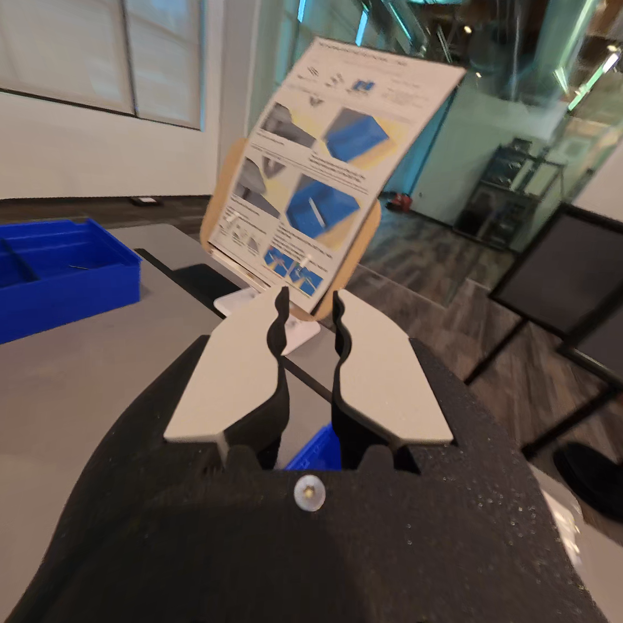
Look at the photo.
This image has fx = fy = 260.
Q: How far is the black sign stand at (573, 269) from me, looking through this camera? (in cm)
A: 70.4
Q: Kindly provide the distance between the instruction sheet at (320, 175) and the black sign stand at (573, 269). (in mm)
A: 752
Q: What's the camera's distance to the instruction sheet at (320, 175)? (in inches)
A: 16.7
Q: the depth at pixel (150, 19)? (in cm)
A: 226.4
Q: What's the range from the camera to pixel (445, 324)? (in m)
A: 2.370
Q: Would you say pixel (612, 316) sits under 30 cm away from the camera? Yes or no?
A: No
